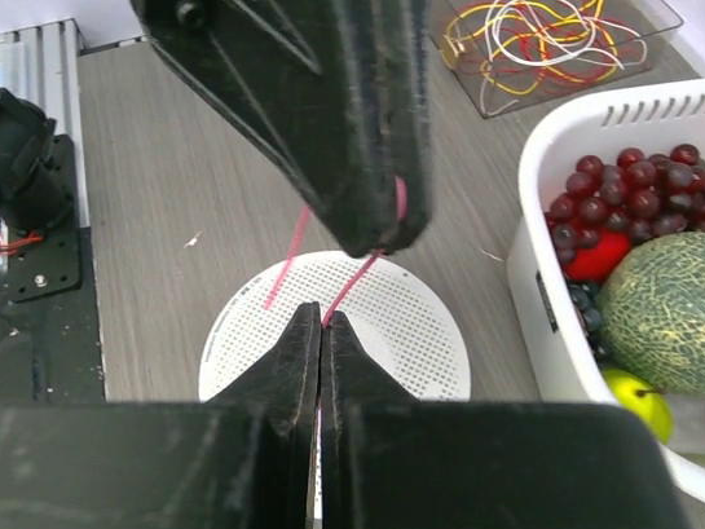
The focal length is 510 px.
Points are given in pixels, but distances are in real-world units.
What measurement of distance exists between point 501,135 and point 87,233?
1.480ft

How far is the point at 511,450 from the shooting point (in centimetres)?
3.3

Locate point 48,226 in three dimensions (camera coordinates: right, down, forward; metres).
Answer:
(-0.306, -0.038, 0.492)

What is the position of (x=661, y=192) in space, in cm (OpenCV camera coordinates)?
(23.5, -5.5, 39.2)

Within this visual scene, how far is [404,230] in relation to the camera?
105 mm

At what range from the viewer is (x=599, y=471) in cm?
3.3

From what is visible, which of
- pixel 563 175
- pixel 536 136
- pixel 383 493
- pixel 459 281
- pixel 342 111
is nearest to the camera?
pixel 383 493

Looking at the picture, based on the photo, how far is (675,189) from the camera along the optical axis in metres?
0.38

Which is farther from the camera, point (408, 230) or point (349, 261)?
point (349, 261)

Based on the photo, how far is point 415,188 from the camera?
0.10 m

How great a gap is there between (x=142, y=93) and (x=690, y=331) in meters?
0.59

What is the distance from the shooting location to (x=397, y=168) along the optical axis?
99mm

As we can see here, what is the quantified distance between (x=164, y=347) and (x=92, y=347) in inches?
2.67

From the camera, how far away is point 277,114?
0.11 meters

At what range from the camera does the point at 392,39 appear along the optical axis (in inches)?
3.70

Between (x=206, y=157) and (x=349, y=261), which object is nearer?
(x=349, y=261)

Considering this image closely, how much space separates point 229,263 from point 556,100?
1.340ft

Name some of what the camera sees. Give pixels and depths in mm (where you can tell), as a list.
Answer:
- thin red cable (349,286)
- loose cables (536,29)
- spool (432,336): 385 mm
